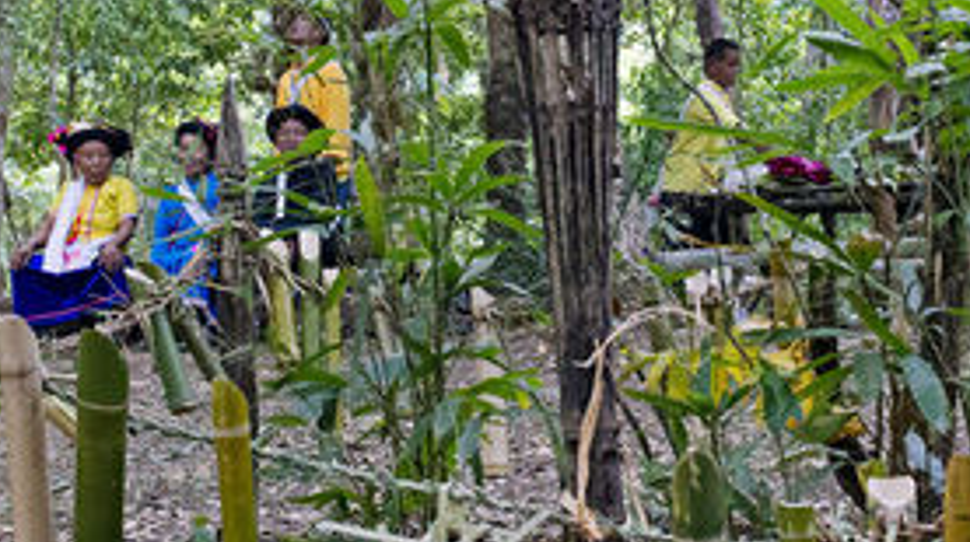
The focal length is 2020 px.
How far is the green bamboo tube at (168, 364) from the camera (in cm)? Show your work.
Edges: (151, 301), (183, 414)
Real size ≈ 28.4 cm
Size in pixels = sqrt((183 - 151)^2 + (414 - 301)^2) = 117 px
Distance = focal length * real size / size in pixels = 2020 * 28.4 / 117 = 490.3 cm
